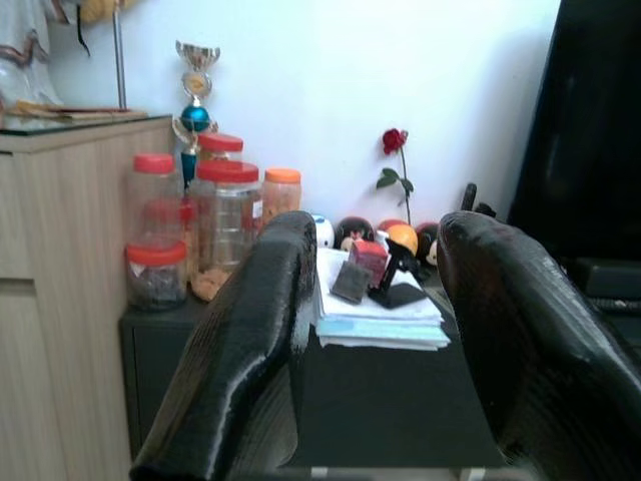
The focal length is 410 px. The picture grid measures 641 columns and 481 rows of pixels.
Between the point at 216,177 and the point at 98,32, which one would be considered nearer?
the point at 216,177

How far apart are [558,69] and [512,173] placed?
272 millimetres

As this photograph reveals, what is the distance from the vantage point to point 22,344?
49.8 centimetres

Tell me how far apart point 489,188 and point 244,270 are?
1.067 m

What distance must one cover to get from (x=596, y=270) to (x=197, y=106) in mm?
938

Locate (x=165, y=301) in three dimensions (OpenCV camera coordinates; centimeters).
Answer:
(-27.1, 12.1, 71.4)

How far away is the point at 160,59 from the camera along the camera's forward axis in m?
0.909

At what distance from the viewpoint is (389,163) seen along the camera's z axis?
100.5cm

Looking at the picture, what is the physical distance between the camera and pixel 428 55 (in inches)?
36.83

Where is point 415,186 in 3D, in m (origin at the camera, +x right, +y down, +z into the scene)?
(0.240, -0.114, 1.024)

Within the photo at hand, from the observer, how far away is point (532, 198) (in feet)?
2.930

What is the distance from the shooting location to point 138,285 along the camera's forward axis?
0.695 metres

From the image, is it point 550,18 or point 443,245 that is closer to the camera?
point 443,245

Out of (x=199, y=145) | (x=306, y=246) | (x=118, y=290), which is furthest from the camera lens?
(x=199, y=145)

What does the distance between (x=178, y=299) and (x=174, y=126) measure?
1.339 feet

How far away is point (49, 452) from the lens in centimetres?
55.3

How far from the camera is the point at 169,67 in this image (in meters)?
0.916

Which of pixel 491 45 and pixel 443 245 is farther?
pixel 491 45

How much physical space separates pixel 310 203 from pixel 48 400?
66.3cm

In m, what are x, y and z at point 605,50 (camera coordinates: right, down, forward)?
(0.573, -0.362, 0.816)

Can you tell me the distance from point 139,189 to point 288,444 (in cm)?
69.1

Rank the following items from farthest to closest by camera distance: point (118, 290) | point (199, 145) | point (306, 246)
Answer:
point (199, 145) → point (118, 290) → point (306, 246)

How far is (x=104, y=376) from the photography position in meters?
0.620
